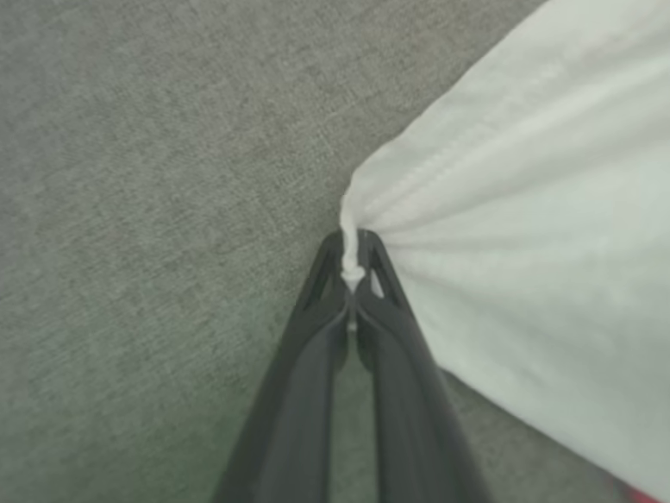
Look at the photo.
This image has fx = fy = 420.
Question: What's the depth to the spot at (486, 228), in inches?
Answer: About 3.8 in from the camera.

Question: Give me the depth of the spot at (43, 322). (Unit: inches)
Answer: That's 3.7 in.

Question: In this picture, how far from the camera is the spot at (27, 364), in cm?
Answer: Estimated at 9.4 cm.

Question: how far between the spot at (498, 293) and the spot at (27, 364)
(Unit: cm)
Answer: About 10.7 cm apart.

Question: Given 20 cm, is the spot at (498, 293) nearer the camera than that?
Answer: yep

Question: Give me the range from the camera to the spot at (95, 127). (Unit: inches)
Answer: About 3.8 in from the camera.

